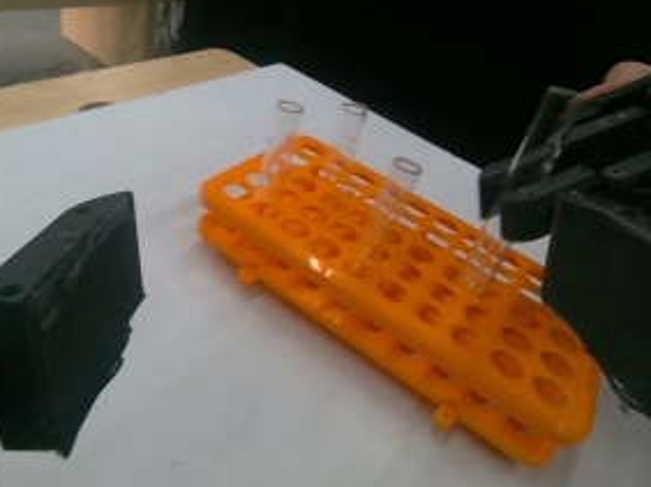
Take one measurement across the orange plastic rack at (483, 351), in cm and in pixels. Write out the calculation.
Actual size: about 24.2 cm
Edges: (241, 164), (591, 420)
Apparent size = sqrt((591 - 241)^2 + (420 - 164)^2) = 434 px
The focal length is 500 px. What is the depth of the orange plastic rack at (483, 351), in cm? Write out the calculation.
Distance from the camera = focal length * actual size / apparent size = 500 * 24.2 / 434 = 27.9 cm
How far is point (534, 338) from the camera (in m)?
0.272
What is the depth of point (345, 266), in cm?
28.4
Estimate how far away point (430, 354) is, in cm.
25.7
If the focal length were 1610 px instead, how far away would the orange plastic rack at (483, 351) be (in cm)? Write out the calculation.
Distance from the camera = focal length * actual size / apparent size = 1610 * 24.2 / 434 = 89.8 cm
